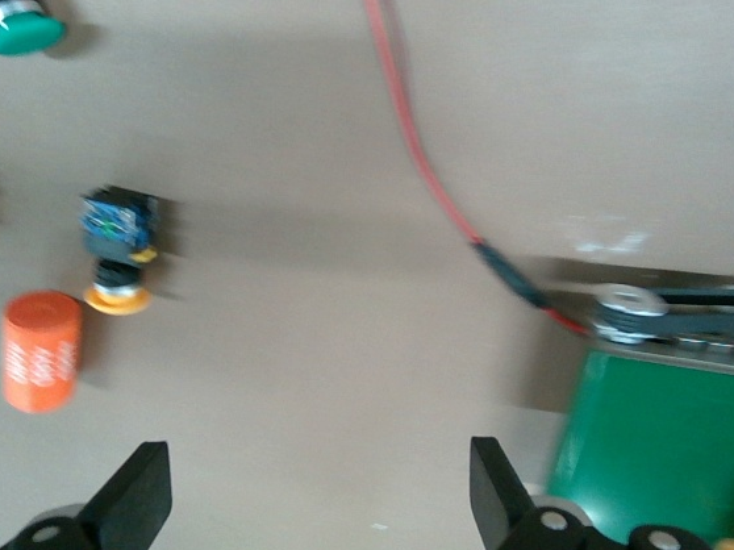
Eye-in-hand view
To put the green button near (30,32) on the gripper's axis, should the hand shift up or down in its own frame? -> It's up.
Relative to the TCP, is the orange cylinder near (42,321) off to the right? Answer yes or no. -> no
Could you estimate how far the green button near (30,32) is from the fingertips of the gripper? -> I'd put it at 26.8 cm.
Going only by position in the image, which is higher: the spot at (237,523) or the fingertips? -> In the image, the fingertips appear higher than the spot at (237,523).
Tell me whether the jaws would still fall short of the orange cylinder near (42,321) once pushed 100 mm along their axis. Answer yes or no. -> yes
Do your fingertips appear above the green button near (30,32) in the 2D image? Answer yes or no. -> No.
